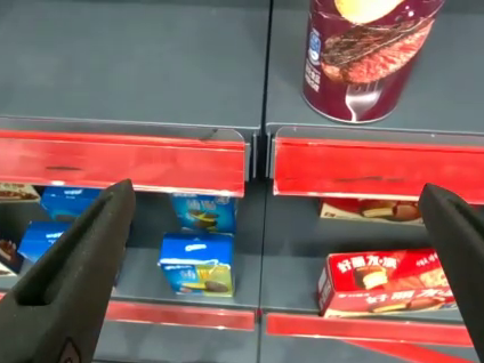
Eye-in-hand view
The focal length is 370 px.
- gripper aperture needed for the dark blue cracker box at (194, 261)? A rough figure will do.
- About 9 centimetres across.
